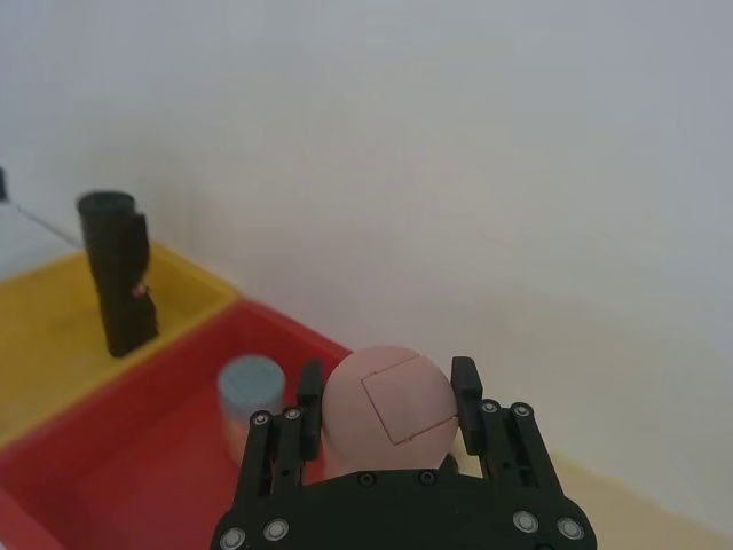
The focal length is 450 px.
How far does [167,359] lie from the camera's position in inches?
15.00

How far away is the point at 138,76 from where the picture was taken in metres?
0.440

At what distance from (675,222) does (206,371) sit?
15.12 inches

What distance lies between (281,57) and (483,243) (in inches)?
8.38

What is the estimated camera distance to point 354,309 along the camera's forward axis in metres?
0.422

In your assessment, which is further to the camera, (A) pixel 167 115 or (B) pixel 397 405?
(A) pixel 167 115

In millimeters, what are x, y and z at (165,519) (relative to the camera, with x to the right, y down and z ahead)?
(-150, 180, 328)

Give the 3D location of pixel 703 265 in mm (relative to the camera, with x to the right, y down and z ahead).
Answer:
(186, -5, 248)

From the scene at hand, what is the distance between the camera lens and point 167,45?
1.321 feet

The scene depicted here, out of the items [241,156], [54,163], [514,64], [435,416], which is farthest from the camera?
[54,163]

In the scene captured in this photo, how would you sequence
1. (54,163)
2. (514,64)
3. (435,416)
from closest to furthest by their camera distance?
(435,416)
(514,64)
(54,163)

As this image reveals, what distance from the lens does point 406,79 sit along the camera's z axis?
303mm

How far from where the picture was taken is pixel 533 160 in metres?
0.278

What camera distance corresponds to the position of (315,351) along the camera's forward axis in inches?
16.99

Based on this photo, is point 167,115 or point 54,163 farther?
point 54,163

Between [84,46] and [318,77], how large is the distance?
0.980 feet

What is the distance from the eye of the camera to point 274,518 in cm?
10.3

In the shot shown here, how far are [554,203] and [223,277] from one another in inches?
13.98

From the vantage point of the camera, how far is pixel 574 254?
28.6cm

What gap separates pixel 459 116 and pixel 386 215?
0.098 meters

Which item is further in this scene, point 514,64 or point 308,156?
point 308,156

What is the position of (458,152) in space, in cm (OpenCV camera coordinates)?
(6.1, -8.2, 30.4)

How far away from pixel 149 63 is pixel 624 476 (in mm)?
538
